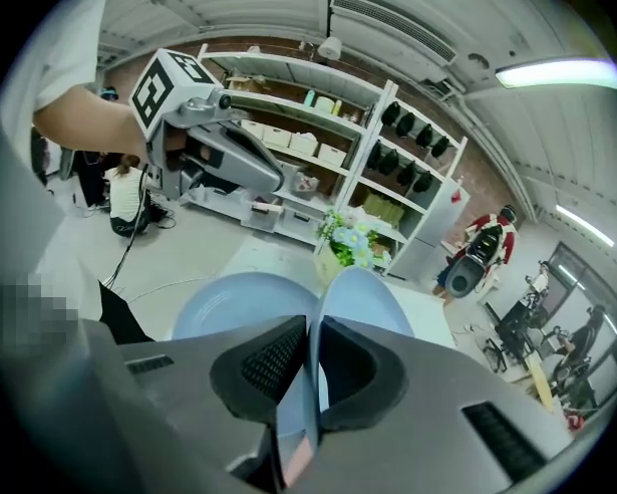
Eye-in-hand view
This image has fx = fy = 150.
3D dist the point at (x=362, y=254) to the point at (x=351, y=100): 2.1 meters
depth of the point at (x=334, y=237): 0.3 meters
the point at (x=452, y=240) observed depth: 2.3 meters
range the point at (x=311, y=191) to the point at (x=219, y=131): 1.4 meters
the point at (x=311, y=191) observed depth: 1.5 meters
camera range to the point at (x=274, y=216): 1.6 meters
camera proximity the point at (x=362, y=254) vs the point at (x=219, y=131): the point at (x=219, y=131)
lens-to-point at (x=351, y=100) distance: 1.3 meters
